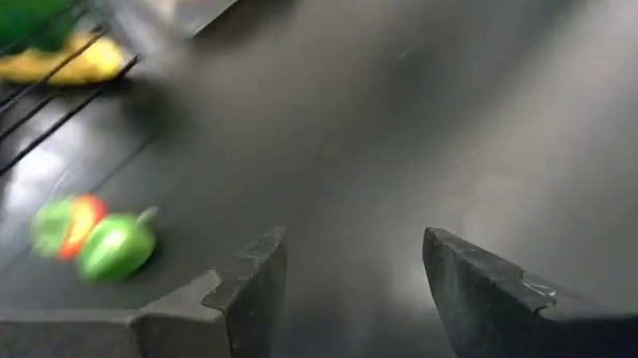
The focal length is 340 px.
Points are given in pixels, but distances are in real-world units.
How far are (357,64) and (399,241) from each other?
12.5 cm

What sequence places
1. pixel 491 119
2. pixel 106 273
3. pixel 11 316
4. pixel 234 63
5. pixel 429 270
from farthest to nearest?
pixel 234 63 → pixel 491 119 → pixel 106 273 → pixel 429 270 → pixel 11 316

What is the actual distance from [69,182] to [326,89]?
0.180 meters

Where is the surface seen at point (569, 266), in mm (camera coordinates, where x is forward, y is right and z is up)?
(173, 134, -47)

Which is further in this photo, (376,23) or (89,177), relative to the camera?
(376,23)

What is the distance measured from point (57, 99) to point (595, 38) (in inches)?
14.93

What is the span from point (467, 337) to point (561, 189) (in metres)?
0.155

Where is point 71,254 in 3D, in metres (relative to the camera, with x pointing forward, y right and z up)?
(0.180, -0.132, -0.040)

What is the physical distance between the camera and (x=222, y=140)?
22.0 cm

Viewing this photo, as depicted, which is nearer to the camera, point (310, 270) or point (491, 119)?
point (310, 270)

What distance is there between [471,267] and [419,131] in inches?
5.73

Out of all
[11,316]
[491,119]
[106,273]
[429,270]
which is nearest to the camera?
[11,316]

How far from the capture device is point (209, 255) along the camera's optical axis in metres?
0.194

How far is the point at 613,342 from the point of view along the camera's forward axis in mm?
42

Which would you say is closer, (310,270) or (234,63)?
(310,270)

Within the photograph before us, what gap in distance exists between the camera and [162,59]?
0.249 meters

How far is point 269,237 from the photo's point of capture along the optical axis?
0.317ft

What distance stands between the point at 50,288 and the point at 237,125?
0.146 meters

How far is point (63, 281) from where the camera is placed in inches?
7.75

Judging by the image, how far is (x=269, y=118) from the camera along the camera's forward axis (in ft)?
0.731

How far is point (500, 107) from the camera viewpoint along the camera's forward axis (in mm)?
210

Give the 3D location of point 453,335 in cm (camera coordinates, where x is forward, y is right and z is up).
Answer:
(8.5, 3.5, -4.1)

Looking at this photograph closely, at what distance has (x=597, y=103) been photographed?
0.205 meters
